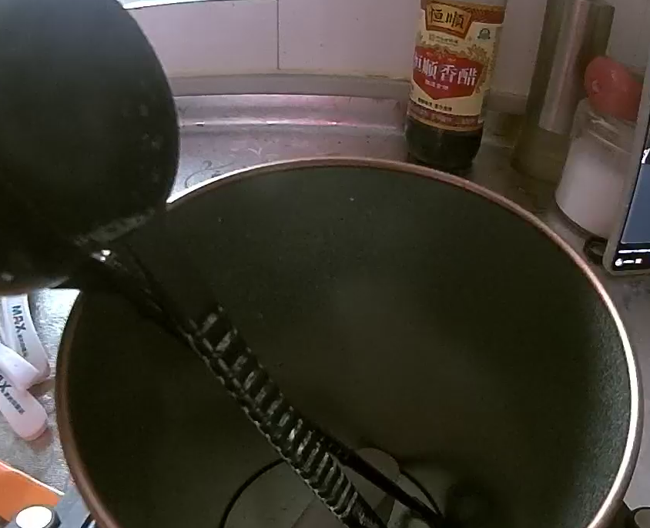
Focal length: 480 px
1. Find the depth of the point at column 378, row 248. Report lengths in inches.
The camera is 4.5 in from the point at column 378, row 248.
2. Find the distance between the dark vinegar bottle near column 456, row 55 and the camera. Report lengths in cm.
Somewhere near 31.3 cm.
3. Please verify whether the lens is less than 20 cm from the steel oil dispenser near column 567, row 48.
No.
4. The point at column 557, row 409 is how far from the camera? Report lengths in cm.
Roughly 9.5 cm from the viewpoint.
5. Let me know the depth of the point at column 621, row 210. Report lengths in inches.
Maybe 10.4 in.
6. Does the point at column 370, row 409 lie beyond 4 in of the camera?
Yes.
